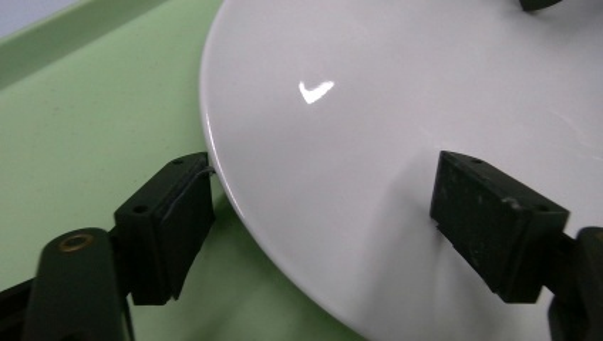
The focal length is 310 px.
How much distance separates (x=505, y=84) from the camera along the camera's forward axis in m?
0.135

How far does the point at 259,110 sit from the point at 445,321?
0.263 feet

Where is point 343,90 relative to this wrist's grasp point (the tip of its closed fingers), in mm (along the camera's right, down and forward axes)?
(5, -31, 1)

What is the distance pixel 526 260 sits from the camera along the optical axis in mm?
64

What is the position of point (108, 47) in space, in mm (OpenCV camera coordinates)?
(-80, -51, 127)

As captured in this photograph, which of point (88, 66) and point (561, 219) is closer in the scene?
point (561, 219)

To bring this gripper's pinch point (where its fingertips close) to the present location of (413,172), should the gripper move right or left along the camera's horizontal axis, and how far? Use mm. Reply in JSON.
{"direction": "right", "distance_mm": 28}

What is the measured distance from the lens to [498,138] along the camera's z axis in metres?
0.121

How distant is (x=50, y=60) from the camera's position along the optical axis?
0.121 m

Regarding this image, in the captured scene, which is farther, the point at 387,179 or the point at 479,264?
the point at 387,179

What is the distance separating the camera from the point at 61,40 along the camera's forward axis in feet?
0.399

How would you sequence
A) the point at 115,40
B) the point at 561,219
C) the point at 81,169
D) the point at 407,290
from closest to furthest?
the point at 561,219 → the point at 407,290 → the point at 81,169 → the point at 115,40

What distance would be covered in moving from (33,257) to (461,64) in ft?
0.560

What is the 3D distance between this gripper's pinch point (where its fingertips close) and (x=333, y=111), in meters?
0.023

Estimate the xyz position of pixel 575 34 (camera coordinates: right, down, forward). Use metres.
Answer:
(0.132, -0.066, 0.148)

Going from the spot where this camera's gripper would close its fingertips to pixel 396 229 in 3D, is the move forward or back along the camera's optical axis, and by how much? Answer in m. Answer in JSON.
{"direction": "back", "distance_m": 0.019}

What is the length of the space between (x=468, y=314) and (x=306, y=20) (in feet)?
0.377

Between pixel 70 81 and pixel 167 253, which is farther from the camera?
pixel 70 81

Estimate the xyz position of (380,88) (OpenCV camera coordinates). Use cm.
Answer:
(3.0, -3.1, 11.7)

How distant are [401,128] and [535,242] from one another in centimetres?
5.8

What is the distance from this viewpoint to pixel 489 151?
0.114 meters

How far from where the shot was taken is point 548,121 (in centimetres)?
13.0

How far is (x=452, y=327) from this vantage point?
80mm

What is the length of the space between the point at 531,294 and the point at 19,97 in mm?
171

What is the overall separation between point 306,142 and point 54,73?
0.104 metres

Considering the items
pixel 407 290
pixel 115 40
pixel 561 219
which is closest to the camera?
pixel 561 219

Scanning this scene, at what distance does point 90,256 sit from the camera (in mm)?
54
